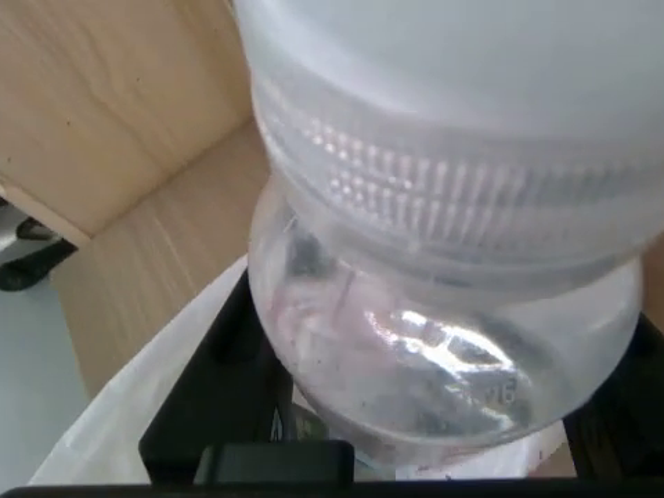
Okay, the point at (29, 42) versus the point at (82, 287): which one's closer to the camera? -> The point at (29, 42)
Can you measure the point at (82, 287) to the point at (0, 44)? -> 23.8 cm
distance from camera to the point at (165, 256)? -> 49.7 cm
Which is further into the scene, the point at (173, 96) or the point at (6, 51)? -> The point at (173, 96)
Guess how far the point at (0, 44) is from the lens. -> 40.9 cm
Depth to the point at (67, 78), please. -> 44.6 cm
